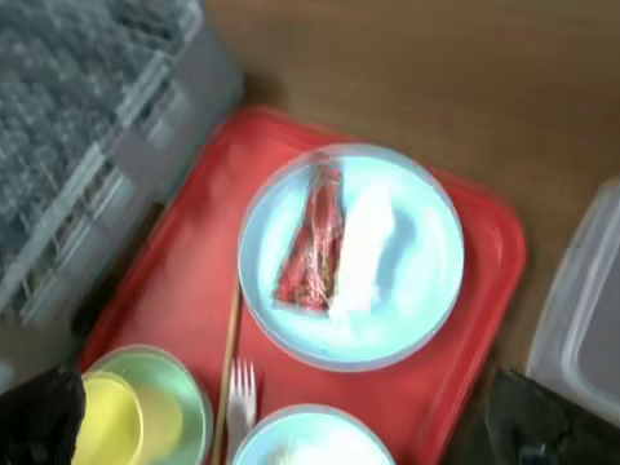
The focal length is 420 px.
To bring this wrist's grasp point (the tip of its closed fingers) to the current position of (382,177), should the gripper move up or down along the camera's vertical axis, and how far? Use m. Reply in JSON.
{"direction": "up", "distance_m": 0.082}

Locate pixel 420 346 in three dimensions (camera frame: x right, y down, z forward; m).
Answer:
(0.084, 0.088, 0.328)

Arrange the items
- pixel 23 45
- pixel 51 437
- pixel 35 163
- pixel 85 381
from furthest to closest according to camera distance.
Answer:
pixel 23 45 → pixel 35 163 → pixel 85 381 → pixel 51 437

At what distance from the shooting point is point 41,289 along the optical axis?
1.089ft

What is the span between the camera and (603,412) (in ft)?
0.74

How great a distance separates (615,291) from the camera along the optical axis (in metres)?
0.33

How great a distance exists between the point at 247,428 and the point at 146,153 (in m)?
0.25

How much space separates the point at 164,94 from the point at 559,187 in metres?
0.34

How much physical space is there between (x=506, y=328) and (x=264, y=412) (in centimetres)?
20.2

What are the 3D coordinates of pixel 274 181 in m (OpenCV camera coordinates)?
(-0.033, -0.047, 0.382)

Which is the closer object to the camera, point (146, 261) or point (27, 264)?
point (27, 264)

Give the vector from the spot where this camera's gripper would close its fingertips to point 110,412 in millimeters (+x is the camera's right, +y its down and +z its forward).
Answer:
(-136, 93, 193)

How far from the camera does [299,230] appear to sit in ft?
1.22

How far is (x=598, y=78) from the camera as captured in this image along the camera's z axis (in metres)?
0.38

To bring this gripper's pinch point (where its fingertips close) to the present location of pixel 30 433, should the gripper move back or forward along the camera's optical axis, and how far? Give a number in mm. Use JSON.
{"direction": "back", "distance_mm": 22}

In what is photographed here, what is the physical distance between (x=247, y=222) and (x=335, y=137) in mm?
115

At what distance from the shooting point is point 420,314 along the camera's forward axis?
1.088 feet

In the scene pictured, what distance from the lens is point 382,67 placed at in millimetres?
424

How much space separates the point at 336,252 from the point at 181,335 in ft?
0.52

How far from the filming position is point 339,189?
37.5cm

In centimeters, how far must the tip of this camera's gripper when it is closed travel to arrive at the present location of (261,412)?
27.4

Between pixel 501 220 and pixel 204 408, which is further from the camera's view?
pixel 501 220

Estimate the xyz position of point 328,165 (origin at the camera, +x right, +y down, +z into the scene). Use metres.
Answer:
(0.016, -0.060, 0.378)

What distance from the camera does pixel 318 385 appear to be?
340mm

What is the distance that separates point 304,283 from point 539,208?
0.20 m

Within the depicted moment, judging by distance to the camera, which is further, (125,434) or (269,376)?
(269,376)

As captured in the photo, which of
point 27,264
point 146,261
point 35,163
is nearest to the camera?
point 27,264
